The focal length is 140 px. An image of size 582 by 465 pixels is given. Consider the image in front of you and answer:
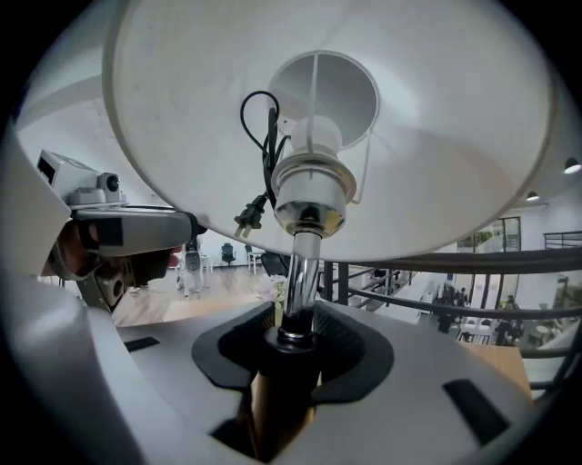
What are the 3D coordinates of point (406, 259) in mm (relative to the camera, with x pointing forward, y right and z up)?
(540, 528, -125)

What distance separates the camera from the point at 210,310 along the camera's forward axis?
1.909 ft

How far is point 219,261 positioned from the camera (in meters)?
5.589

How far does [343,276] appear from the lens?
35.08 inches

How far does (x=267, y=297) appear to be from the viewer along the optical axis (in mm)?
466

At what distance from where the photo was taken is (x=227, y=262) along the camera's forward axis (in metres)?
5.796

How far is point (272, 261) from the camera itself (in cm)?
166.5

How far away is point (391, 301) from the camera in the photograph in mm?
610

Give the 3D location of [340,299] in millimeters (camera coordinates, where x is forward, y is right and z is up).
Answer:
(887, 325, -468)

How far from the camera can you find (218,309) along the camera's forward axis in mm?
603

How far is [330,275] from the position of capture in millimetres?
1018
